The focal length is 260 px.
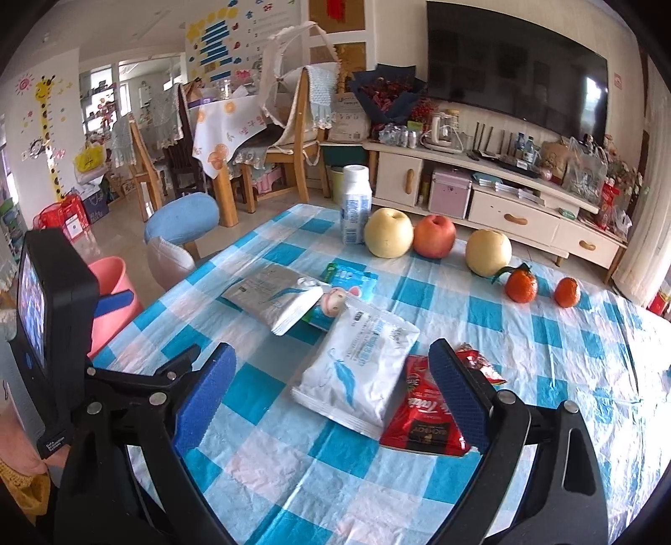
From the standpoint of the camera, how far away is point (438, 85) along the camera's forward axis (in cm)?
111.4

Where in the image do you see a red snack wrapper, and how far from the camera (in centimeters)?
(424, 419), 19.0 centimeters

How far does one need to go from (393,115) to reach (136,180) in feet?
6.348

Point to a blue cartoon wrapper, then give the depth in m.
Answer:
(331, 308), 0.303 m

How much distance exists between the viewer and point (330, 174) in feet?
5.426

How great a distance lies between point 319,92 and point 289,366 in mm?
1359

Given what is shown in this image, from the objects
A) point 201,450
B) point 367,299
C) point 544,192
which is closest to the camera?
point 201,450

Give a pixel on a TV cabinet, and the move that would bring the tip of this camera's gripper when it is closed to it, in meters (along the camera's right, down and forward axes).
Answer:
(503, 209), offset (0.921, -0.384, 0.999)

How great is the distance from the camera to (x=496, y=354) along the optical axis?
0.260 meters

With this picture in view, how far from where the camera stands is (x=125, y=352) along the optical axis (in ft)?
0.846

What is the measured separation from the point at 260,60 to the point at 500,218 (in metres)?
1.828

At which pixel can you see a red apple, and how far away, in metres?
(434, 236), 0.388 metres

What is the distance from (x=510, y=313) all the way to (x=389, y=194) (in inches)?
48.52

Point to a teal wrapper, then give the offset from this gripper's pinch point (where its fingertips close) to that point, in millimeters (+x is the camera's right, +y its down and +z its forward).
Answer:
(347, 276), offset (21, -33, 219)

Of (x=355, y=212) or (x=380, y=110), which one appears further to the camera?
(x=380, y=110)

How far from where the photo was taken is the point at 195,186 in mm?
1541

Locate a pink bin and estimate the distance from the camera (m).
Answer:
[113, 327], 0.278 m

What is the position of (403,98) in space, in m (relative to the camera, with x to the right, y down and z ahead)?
(0.387, -0.948, 1.113)

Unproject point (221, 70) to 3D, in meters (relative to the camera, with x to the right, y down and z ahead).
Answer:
(-1.015, -1.875, 1.651)

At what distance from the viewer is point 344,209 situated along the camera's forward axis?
16.52 inches

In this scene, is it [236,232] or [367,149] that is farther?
[236,232]

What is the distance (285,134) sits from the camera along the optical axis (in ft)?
4.067

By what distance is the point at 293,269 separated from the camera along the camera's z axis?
1.322 feet
